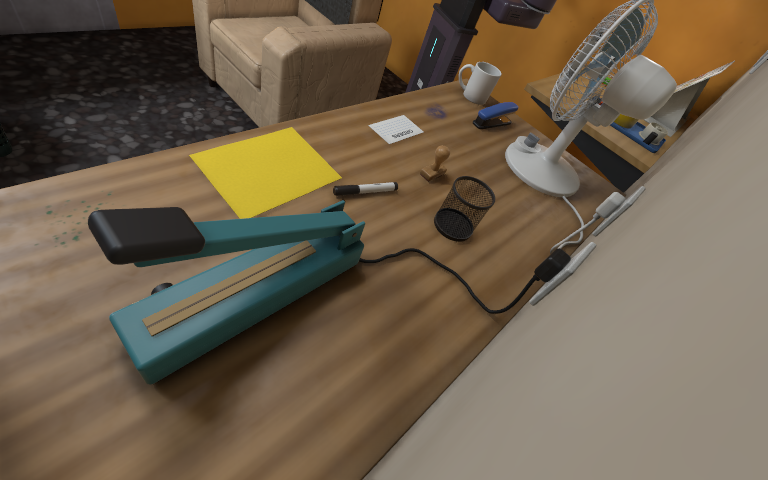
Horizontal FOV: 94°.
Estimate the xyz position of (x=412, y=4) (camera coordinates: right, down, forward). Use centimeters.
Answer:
(21.4, -176.9, 271.0)

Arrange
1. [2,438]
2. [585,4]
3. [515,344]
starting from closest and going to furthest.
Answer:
1. [515,344]
2. [2,438]
3. [585,4]

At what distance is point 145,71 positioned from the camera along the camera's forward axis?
2186 mm

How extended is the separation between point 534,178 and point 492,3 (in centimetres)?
95.6

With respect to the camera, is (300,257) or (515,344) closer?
(515,344)

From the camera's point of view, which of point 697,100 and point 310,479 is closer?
point 310,479

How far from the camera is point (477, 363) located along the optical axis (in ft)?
1.522

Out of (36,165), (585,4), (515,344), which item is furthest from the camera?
(585,4)

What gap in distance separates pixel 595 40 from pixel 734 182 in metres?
0.782

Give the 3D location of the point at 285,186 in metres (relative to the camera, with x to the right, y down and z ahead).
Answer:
(-0.181, -0.098, 0.664)

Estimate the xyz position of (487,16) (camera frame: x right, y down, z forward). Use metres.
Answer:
(0.678, -1.465, 2.365)

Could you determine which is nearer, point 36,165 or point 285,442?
point 285,442

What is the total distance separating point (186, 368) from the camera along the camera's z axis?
0.435 metres

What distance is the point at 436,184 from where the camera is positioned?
2.617 feet

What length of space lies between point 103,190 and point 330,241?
361 mm

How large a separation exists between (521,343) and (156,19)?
3.191m

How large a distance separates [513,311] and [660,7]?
6.721 ft

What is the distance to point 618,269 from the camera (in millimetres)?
233

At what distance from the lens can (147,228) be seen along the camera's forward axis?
29.4 cm

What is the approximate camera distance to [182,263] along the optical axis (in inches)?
20.38

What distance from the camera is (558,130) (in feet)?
7.671

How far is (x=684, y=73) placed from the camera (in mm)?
1809

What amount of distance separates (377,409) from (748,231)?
1.425 ft
